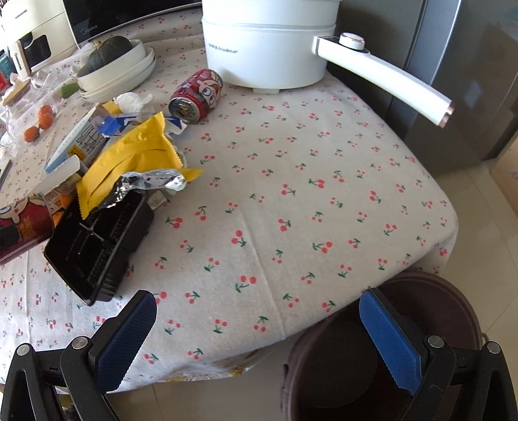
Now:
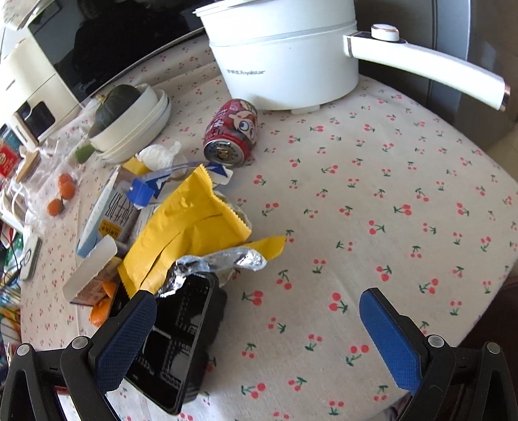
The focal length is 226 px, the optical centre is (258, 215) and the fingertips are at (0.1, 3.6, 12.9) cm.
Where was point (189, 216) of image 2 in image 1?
[141, 146]
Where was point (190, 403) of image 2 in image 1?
[104, 303]
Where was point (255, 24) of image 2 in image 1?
[240, 11]
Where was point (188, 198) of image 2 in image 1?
[144, 134]
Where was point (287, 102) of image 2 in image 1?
[251, 81]
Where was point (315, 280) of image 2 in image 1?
[225, 217]
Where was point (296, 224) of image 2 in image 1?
[223, 174]
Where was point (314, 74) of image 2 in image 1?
[279, 63]
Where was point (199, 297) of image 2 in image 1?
[131, 212]
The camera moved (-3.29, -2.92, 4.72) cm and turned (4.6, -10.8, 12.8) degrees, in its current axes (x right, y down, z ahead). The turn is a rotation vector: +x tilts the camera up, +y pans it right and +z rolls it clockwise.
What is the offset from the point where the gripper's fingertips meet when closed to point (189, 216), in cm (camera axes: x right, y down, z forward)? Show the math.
Same point in image 1: (141, 146)
Lens distortion: too large to triangulate
Estimated depth ≈ 17.3 cm
Right of the camera ≈ -5.5 cm
Down from the camera ≈ 0.1 cm
Offset = (right, down, depth) - fingertips = (-5.5, 0.1, 17.3) - (0.1, 3.6, 12.9) = (-5.6, -3.5, 4.4) cm
Between the fingers? no
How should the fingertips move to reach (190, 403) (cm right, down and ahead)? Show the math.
Same point in image 1: (104, 303)
Lens distortion: too large to triangulate
Estimated depth ≈ 13.9 cm
Right of the camera ≈ -6.0 cm
Down from the camera ≈ 16.5 cm
Offset = (right, down, depth) - fingertips = (-6.0, 16.5, 13.9) - (0.1, 3.6, 12.9) = (-6.1, 12.9, 1.0) cm
Between the fingers? no
